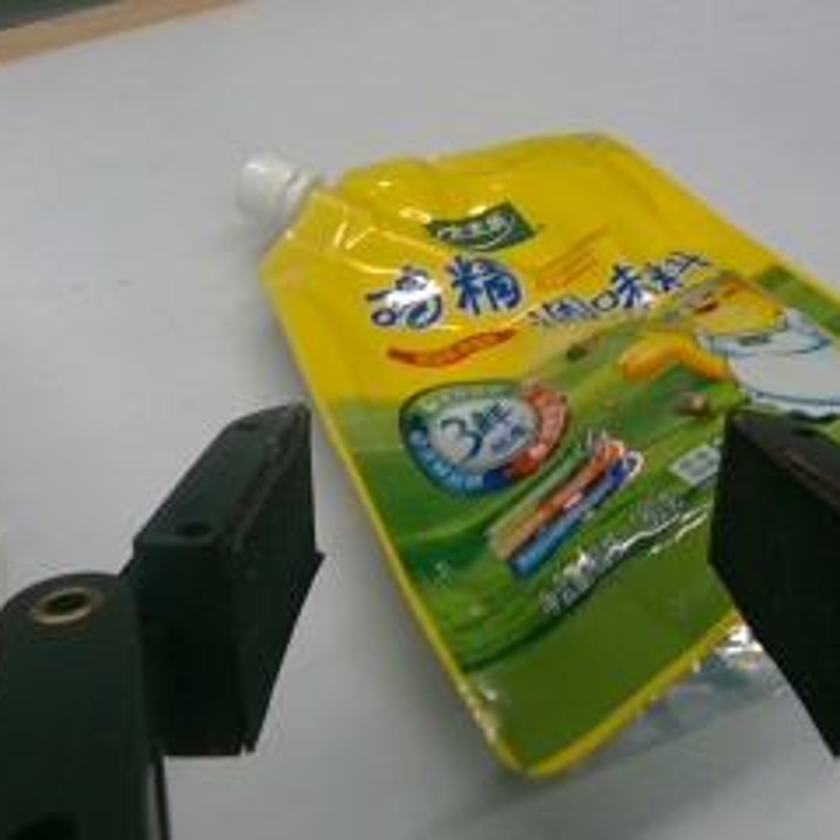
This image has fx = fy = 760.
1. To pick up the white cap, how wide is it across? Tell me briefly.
Somewhere near 2.0 centimetres.
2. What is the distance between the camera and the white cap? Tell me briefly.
Approximately 22.7 centimetres.
